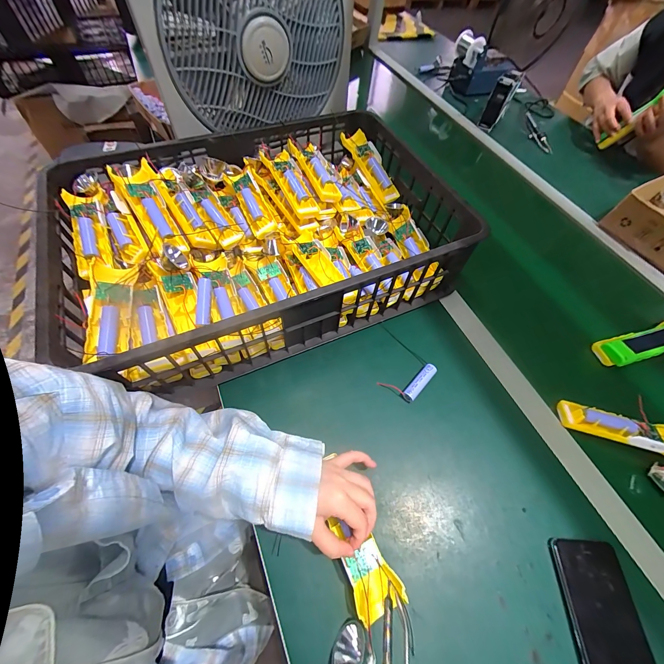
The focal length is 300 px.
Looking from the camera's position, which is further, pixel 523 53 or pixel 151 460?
pixel 523 53

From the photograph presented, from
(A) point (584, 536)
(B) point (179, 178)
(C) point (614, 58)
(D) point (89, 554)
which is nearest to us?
(D) point (89, 554)

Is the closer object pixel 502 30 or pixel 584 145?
pixel 584 145

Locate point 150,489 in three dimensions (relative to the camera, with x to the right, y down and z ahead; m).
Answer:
(-0.184, 0.159, 0.309)

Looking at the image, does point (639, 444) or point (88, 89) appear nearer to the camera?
point (639, 444)

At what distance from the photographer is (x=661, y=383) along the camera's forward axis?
0.53 meters

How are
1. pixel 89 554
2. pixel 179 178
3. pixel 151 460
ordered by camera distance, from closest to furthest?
pixel 89 554 < pixel 151 460 < pixel 179 178

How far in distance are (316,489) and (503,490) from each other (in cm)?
25.4

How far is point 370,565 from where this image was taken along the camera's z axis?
323 mm

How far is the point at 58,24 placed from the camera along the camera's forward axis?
107.9cm

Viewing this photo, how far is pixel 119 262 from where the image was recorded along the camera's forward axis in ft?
1.43

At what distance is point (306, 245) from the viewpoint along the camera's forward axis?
480 mm

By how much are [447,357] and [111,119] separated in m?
1.69

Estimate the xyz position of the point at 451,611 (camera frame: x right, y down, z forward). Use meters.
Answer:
(0.130, 0.303, 0.330)

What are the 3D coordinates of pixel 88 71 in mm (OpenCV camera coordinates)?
(-985, -1054, 1231)

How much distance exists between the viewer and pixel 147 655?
0.838ft

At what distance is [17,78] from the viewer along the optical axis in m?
1.18

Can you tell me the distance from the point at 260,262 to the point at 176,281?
14.3cm

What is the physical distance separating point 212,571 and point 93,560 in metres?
0.18

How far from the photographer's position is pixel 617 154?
907 mm

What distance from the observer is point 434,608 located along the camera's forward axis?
33.1 cm

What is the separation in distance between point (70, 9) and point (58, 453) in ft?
5.85

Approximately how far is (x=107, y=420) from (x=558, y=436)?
1.768 ft
